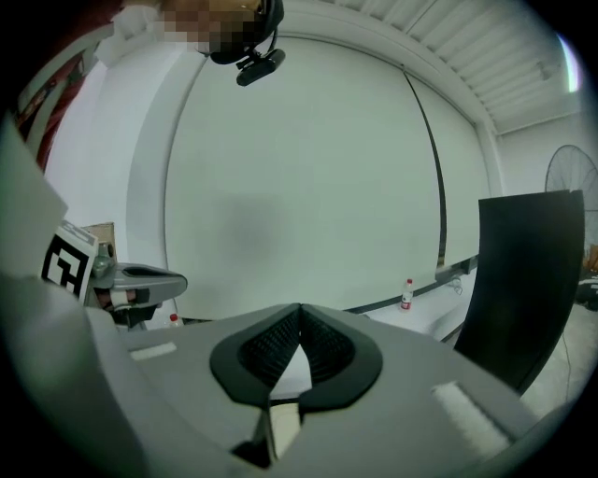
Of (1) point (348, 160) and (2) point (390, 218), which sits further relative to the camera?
(2) point (390, 218)

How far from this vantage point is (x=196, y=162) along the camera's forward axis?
1.731ft

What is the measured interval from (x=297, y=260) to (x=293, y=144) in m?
0.55

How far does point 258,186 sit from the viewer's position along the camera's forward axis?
0.58 meters

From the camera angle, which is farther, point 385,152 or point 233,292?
point 385,152

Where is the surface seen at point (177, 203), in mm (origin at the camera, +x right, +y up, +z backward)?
(-579, 166, -527)

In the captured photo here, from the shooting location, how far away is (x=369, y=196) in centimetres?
67.1

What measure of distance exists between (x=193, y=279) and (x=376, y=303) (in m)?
1.06

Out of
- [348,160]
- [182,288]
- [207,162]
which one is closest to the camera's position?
[182,288]

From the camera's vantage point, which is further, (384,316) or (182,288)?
(384,316)

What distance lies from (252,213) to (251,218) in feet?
0.08

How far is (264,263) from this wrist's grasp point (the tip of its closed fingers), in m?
0.53

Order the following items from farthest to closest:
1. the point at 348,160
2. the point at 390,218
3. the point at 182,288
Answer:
the point at 390,218 > the point at 348,160 > the point at 182,288

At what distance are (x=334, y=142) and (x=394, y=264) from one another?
749 mm

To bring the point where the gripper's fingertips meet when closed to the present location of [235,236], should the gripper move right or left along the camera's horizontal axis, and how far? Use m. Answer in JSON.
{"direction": "left", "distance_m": 0.276}

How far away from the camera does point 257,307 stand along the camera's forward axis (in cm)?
61.3

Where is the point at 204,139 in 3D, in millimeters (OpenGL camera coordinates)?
(-468, 479, -522)

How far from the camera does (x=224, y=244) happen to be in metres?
0.58

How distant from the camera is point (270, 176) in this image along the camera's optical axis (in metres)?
0.59

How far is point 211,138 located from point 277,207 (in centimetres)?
47.9

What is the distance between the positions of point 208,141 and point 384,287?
1.21 meters

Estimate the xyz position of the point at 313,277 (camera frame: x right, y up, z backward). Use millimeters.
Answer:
(59, -186, -652)

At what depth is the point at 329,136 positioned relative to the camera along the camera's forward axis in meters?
0.61

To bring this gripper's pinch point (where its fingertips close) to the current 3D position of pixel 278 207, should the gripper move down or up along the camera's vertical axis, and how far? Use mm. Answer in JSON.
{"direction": "up", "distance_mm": 187}

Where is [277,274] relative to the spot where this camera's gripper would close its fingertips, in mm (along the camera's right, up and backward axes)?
(-101, -112, -515)

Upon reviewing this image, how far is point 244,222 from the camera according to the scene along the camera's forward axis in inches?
23.03

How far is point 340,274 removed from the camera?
0.68m
